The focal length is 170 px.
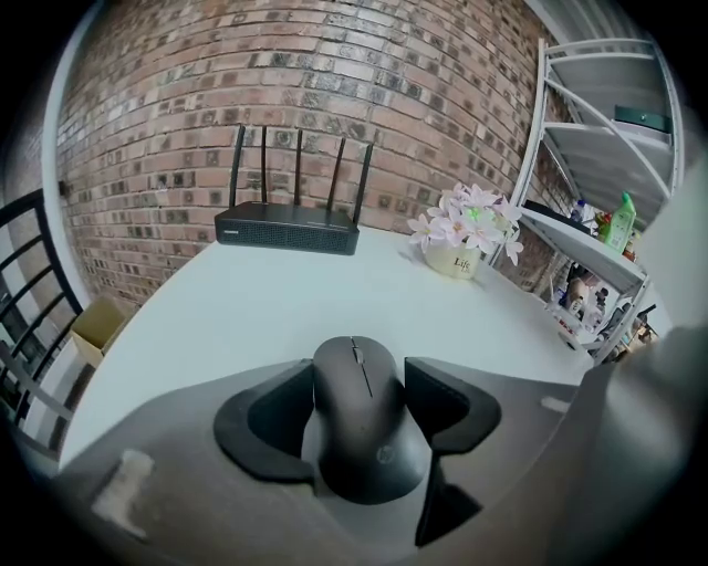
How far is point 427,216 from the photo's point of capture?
0.552 metres

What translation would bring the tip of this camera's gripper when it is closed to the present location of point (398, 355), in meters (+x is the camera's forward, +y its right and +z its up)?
(0.034, 0.030, -0.019)

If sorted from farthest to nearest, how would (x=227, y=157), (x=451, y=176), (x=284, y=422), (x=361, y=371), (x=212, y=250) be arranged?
(x=451, y=176) → (x=227, y=157) → (x=212, y=250) → (x=361, y=371) → (x=284, y=422)

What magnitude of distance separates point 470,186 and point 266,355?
0.754 meters

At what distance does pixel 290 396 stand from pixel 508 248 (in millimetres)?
372

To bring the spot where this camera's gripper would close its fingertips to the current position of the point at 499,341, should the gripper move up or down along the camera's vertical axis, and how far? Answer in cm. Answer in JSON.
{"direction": "down", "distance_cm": 3.7}

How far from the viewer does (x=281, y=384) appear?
0.238 feet

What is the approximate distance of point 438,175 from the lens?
479mm

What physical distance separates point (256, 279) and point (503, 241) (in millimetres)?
398

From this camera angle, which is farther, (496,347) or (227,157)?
(227,157)

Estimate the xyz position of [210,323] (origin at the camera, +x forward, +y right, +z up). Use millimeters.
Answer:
(120, -134, -42)

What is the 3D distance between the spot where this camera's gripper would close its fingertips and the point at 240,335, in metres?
0.109

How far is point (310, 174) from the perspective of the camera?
424 millimetres

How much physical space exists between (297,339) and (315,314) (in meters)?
0.037

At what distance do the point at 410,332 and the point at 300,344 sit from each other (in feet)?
0.376

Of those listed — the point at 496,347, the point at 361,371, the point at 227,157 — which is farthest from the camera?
the point at 227,157

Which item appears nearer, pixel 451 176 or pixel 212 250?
pixel 212 250

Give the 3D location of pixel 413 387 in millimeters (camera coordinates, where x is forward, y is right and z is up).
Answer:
(95, 36, -72)

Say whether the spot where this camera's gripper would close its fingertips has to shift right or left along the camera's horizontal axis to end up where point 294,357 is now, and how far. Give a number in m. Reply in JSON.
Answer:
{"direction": "left", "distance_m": 0.058}

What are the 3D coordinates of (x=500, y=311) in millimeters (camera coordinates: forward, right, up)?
(259, 272, -65)

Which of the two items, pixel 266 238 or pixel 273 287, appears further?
pixel 266 238

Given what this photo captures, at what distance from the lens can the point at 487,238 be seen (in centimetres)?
23.4

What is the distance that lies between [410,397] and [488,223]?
0.912 feet

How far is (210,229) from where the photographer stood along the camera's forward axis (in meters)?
0.437

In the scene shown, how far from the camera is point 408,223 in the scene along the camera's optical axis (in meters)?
0.316

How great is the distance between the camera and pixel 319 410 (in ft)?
0.307

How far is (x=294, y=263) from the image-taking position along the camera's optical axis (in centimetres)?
24.0
